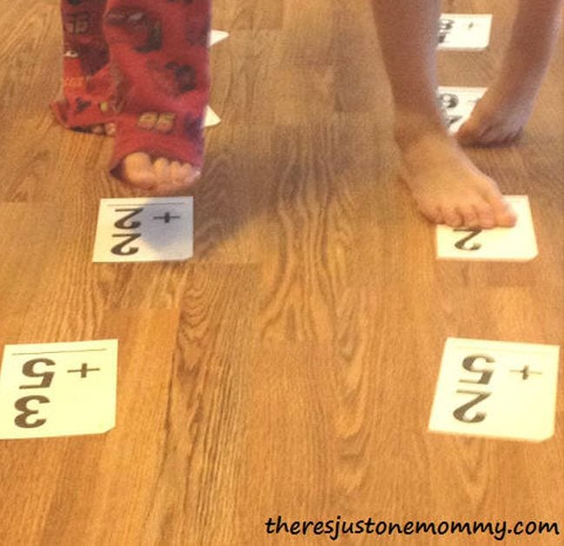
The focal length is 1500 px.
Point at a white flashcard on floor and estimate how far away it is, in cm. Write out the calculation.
Position in the image: (496, 389)
Edges: (435, 391), (555, 389)
Apparent span = √((555 − 435)² + (391 − 389)²) = 120 px
Actual span ≈ 7.8 cm
Depth = focal length × actual span ÷ apparent span = 1500 × 7.8 ÷ 120 = 97.5 cm
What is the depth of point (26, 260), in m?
1.11
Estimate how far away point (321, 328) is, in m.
1.04
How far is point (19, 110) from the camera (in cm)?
129.8
